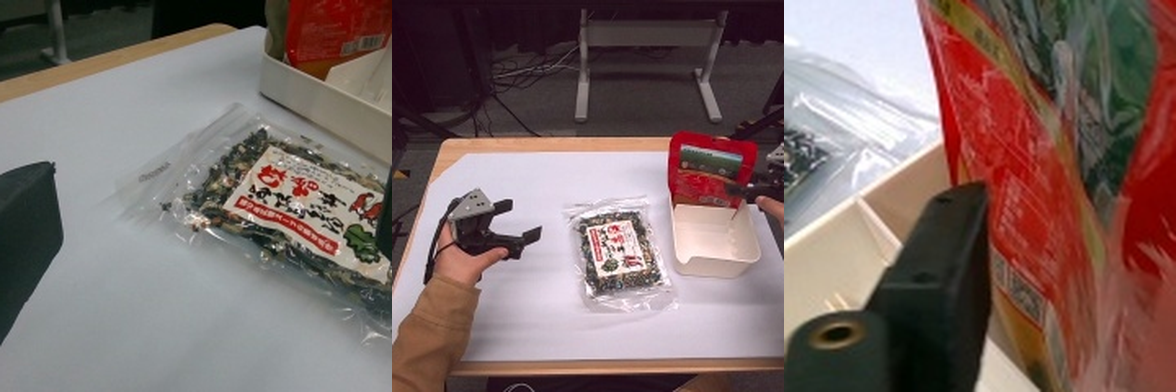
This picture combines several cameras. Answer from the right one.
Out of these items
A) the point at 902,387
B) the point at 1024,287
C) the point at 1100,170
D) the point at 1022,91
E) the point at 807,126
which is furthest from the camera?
the point at 807,126

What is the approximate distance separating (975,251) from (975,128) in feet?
0.232

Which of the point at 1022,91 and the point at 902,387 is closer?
the point at 902,387

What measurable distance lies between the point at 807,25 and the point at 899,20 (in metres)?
0.055

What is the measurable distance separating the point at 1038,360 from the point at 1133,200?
88 mm

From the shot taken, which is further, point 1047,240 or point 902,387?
point 1047,240

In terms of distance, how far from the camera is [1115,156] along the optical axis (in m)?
0.089

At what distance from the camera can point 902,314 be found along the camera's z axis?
0.074 metres

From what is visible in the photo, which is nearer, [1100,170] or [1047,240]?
[1100,170]

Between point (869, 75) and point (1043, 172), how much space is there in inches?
8.86

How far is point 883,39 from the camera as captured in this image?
345 millimetres

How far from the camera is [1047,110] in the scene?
114mm

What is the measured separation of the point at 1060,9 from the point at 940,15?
0.086 m

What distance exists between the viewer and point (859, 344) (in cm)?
6.7

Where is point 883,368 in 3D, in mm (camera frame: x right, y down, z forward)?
(-10, 18, 63)

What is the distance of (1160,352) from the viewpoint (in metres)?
0.092

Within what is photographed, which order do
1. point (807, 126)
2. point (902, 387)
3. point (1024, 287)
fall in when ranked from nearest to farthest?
point (902, 387)
point (1024, 287)
point (807, 126)

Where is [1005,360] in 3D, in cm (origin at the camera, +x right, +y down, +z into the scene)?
(0.7, 4.4, 15.9)

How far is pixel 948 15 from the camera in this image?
0.506 ft

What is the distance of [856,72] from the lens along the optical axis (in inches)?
12.99

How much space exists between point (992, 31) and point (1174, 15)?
0.236 feet

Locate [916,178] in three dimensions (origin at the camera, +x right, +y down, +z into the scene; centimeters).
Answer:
(-2.2, -0.7, 22.2)

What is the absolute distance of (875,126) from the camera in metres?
0.292
